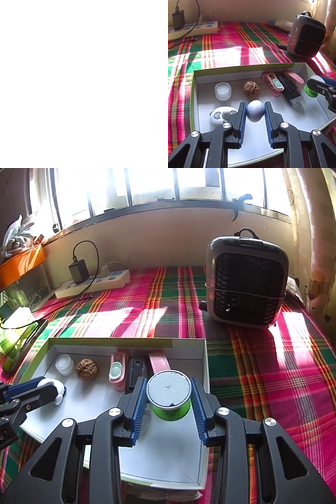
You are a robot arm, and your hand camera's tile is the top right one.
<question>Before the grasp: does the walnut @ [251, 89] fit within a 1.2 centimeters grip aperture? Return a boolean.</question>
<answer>False</answer>
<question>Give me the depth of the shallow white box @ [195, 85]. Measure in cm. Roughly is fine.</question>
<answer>About 15 centimeters.</answer>
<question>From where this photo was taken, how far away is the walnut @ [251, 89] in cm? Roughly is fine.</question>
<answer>Roughly 16 centimeters.</answer>
